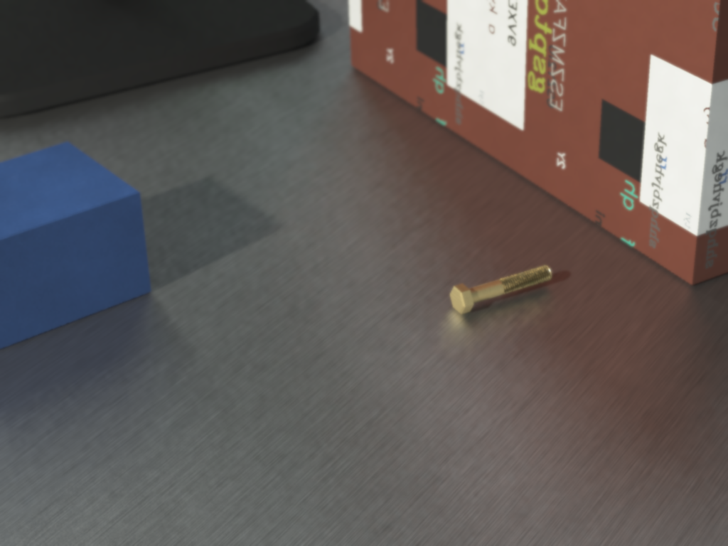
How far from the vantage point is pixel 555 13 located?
0.497m

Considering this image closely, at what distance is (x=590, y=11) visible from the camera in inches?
18.90

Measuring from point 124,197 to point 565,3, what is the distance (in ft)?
0.508

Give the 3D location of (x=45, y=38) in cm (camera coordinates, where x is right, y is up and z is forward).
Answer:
(-13.5, 9.9, 64.2)

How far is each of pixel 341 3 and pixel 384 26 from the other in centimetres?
10.3

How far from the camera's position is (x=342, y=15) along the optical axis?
2.245 ft

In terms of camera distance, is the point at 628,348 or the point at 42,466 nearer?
the point at 42,466

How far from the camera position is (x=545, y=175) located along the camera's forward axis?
1.735 ft

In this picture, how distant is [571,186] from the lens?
0.516m

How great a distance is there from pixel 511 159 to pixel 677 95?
0.328 feet

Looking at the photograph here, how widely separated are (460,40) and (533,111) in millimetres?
47

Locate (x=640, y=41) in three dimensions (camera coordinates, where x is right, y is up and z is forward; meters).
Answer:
(0.084, 0.070, 0.462)

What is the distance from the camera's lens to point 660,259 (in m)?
0.484

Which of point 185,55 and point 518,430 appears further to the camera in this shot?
point 185,55

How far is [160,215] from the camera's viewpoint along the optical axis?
20.65 inches

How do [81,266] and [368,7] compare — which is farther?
[368,7]

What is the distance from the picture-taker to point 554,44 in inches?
19.77

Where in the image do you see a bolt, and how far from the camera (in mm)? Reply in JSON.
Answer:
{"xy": [496, 288], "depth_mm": 467}
